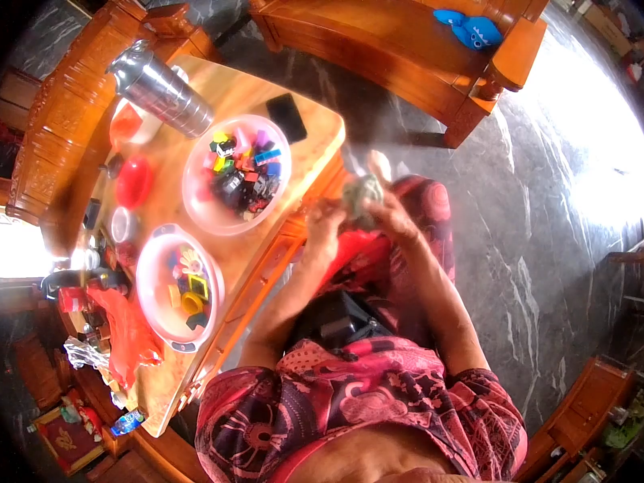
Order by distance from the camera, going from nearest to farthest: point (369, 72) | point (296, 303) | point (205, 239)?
point (296, 303)
point (205, 239)
point (369, 72)

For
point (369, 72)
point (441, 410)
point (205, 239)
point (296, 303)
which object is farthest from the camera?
point (369, 72)

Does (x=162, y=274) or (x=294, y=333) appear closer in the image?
(x=294, y=333)

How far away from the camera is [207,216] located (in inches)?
21.60

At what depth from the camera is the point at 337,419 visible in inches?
7.71

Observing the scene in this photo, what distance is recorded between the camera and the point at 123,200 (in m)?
0.678

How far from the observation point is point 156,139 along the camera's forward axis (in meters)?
0.680

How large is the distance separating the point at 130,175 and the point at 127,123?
0.226 m

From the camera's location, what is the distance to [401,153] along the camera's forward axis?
1116 millimetres

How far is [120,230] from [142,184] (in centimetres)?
17.1

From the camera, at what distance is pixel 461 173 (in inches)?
41.56

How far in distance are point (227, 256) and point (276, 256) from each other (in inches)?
11.27

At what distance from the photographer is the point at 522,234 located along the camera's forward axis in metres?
0.988

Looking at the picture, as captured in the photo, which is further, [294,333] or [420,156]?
[420,156]

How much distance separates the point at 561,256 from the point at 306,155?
1563 millimetres

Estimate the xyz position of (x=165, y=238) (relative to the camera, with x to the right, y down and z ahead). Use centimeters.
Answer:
(-38.8, -0.8, 52.8)

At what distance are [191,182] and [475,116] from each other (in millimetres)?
1044

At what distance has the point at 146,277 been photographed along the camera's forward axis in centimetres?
54.3

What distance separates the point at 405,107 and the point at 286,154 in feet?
3.155

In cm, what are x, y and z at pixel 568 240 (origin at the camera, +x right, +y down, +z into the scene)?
(152.5, -0.7, 96.2)

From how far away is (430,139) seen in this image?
108.1 centimetres

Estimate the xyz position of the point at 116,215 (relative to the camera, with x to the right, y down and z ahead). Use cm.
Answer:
(-67.6, -8.4, 60.2)

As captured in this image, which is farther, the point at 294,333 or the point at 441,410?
the point at 294,333
